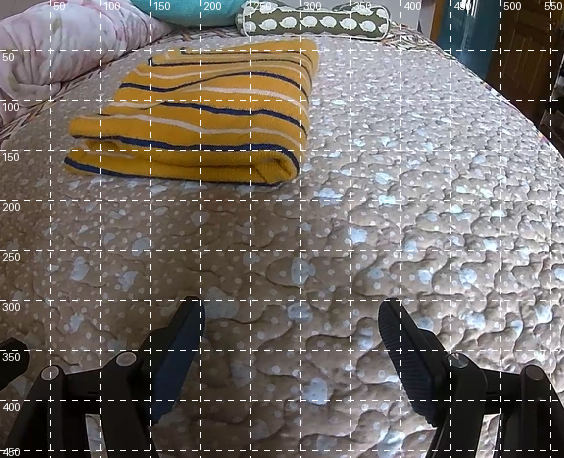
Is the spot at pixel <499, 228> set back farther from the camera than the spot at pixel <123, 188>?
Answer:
no
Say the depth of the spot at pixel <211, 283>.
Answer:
142 millimetres
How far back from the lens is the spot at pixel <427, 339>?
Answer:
80 millimetres
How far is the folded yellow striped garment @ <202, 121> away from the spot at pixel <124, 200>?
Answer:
82 millimetres
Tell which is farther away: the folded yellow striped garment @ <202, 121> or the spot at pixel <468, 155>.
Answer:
the spot at pixel <468, 155>
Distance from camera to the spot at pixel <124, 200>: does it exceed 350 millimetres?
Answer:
no
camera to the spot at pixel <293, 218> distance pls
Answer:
176 millimetres
